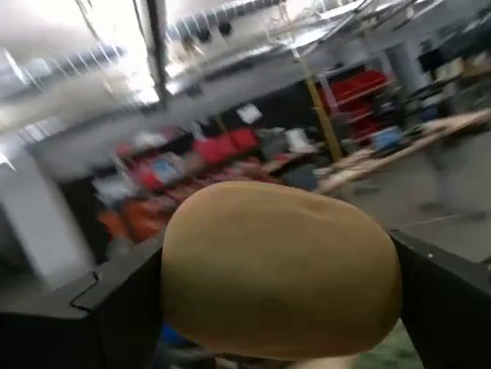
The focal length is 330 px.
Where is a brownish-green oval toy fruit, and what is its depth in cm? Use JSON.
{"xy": [281, 277], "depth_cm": 8.4}
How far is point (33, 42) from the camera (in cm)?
311.6
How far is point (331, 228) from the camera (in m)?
0.091
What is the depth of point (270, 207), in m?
0.092
